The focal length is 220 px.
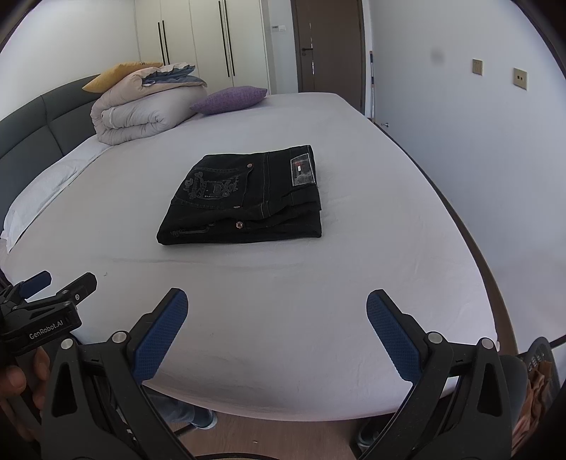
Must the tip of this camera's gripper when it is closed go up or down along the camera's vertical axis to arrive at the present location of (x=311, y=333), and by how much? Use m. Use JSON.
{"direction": "down", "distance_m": 0.058}

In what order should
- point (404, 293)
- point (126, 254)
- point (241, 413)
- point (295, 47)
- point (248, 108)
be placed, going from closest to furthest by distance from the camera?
point (241, 413) < point (404, 293) < point (126, 254) < point (248, 108) < point (295, 47)

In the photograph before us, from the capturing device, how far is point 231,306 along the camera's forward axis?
20.9 cm

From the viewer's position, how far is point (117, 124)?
0.890m

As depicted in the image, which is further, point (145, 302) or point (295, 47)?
point (295, 47)

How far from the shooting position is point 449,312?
0.163 meters

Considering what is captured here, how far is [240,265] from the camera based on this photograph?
0.248 meters

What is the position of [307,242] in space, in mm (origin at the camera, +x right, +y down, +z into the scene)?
(37, 17, 263)

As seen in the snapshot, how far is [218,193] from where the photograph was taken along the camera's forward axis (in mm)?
308

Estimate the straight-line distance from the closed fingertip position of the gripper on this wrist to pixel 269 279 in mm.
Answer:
102

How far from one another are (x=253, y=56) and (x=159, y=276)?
250.9cm

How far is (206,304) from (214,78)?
8.744 feet

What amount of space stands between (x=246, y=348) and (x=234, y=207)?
0.171 metres

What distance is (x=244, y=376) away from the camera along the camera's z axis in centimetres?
15.4

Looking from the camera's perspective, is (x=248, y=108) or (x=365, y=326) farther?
(x=248, y=108)

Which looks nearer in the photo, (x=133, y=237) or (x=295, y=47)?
(x=133, y=237)

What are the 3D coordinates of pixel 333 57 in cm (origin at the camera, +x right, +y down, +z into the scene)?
(70.2, -211.3, 203.5)

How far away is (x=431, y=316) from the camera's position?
0.166 meters

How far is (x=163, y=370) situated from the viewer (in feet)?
0.509

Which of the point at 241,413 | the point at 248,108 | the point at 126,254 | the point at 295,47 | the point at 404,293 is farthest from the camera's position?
the point at 295,47

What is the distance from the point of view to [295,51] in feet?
6.737

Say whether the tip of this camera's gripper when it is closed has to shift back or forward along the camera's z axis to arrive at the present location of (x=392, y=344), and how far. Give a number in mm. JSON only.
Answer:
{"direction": "back", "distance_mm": 49}

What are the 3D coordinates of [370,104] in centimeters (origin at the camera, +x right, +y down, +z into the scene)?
(119.0, -156.7, 226.8)

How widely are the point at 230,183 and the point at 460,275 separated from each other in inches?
13.47

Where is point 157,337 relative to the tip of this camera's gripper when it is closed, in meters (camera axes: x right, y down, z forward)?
(-0.052, 0.010, -0.053)

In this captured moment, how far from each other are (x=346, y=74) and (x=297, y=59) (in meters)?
0.633

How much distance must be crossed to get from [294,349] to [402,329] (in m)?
0.119
